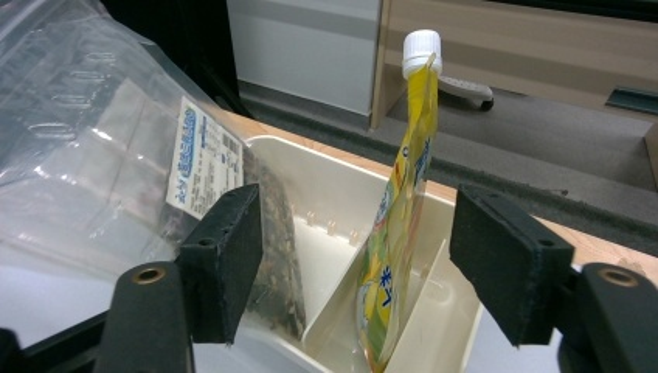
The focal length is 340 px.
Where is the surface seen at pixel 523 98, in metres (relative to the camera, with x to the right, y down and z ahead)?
(1.057, -0.476, 1.802)

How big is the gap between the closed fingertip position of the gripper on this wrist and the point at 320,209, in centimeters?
22.8

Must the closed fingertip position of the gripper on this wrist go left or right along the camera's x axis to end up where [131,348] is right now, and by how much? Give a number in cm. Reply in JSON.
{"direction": "left", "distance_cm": 3.7}

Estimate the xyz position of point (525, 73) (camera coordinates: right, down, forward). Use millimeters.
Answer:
(683, -391, 1154)

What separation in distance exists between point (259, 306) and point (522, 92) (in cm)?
129.5

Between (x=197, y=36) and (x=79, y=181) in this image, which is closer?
(x=79, y=181)

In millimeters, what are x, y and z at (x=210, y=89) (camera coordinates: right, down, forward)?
(-529, -441, 1515)

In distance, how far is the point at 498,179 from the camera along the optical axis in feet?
4.355

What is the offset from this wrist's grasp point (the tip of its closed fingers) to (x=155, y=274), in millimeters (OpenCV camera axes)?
(-42, 8, -48)

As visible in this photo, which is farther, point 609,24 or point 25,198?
point 609,24

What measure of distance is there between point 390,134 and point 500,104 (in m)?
0.667

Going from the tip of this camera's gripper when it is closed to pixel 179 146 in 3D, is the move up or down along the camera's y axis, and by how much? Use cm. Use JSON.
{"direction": "up", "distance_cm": 3.2}

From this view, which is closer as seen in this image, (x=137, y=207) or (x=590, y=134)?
(x=137, y=207)

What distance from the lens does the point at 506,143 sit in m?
1.498

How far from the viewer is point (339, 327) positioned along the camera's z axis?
0.906 ft

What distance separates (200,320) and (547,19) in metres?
1.323

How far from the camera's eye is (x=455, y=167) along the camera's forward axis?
138.8cm

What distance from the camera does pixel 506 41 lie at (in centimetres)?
112.6

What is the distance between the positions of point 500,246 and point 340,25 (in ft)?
4.623

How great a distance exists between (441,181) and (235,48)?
3.755ft

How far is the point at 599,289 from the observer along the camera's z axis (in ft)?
0.191

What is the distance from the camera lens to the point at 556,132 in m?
1.566

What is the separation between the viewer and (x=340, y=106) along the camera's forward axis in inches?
61.91

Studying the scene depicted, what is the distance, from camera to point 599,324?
0.054m

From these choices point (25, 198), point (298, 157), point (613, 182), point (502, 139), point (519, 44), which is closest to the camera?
point (25, 198)

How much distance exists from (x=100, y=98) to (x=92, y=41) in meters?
0.055

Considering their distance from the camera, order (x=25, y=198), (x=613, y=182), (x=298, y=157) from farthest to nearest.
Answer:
(x=613, y=182), (x=298, y=157), (x=25, y=198)
